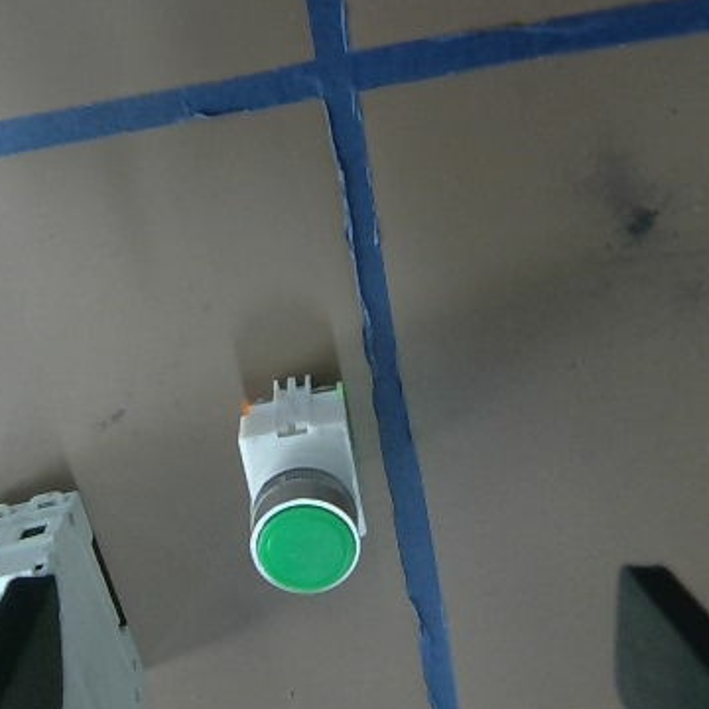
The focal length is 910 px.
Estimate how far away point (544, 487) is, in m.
0.286
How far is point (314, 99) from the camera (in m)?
0.251
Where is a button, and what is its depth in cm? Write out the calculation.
Pixel: (300, 489)
Edge pixels: (247, 489), (359, 478)
Apparent size = √((359 − 247)² + (489 − 478)²) = 113 px
True size ≈ 3.0 cm
Depth = focal length × true size / apparent size = 910 × 3.0 / 113 = 24.2 cm
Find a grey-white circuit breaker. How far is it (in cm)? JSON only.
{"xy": [28, 617], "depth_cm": 12.9}
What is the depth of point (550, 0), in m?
0.243
